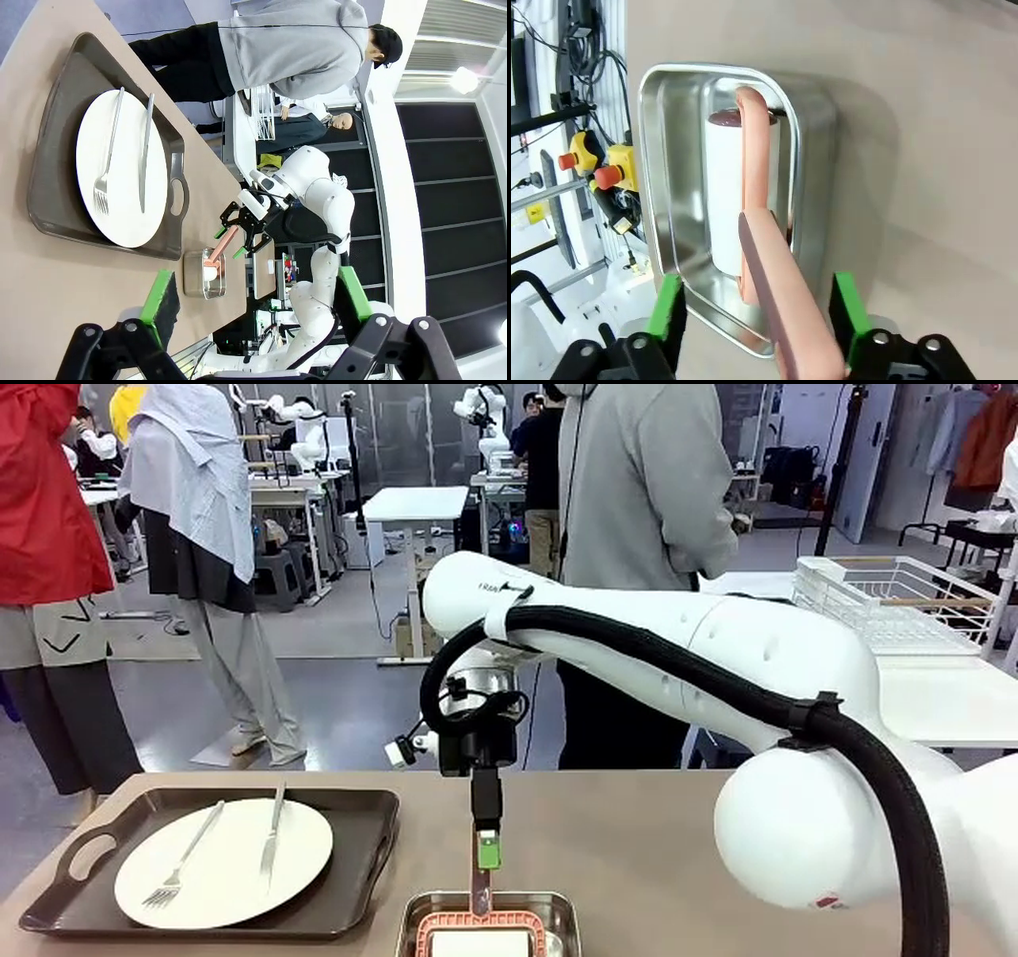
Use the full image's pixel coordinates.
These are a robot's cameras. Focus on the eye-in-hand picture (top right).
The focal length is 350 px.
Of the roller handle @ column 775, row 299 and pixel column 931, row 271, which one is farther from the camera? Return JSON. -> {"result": "pixel column 931, row 271"}
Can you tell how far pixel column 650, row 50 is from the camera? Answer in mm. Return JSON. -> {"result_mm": 284}
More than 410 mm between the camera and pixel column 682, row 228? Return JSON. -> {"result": false}
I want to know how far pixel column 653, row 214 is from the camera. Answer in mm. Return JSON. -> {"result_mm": 248}
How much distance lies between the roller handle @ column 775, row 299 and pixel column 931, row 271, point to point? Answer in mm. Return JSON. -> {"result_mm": 109}
